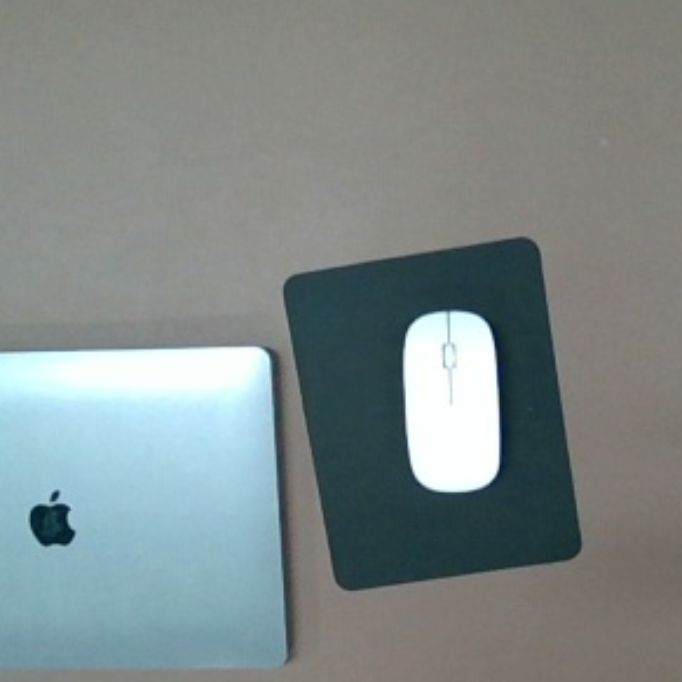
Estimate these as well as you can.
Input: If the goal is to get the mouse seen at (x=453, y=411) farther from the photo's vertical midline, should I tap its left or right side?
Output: left
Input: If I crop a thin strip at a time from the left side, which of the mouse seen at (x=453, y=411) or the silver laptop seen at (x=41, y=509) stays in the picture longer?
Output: the mouse
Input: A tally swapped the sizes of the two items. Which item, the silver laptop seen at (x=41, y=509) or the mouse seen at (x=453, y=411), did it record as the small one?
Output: the silver laptop
